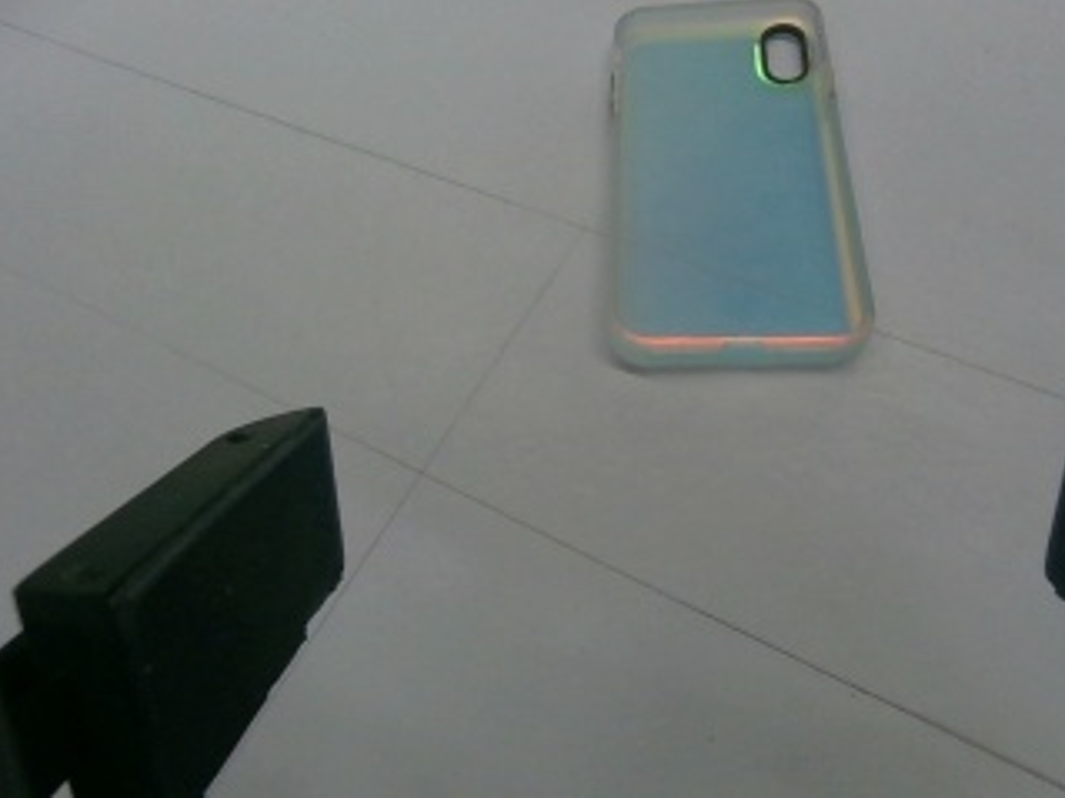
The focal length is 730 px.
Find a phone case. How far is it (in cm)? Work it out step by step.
Pixel: (739, 258)
Opposite edges: (615, 181), (849, 181)
Apparent span = 849 - 615 = 234 px
Physical span ≈ 7.6 cm
Depth = focal length · physical span / apparent span = 730 · 7.6 / 234 = 23.7 cm
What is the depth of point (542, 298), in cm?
22.2
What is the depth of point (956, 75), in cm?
25.2
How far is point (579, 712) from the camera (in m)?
0.17
